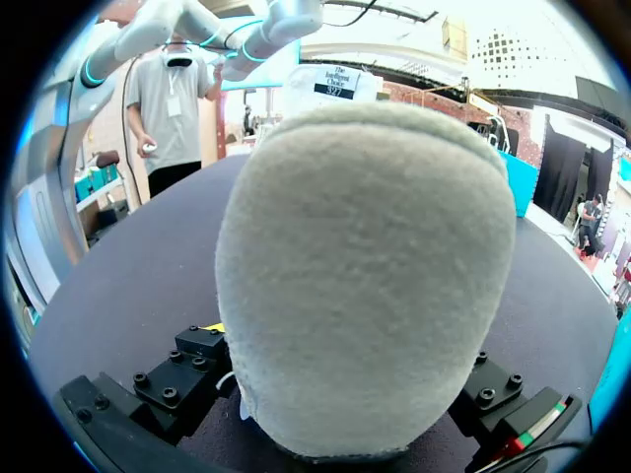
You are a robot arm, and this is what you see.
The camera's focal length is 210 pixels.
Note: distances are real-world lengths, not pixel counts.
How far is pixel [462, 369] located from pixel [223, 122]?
roughly 498.5 cm
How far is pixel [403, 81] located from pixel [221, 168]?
roughly 660.9 cm
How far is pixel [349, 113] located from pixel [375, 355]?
roughly 5.2 cm
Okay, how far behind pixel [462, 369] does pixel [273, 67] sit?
It's 97.8 cm farther away.
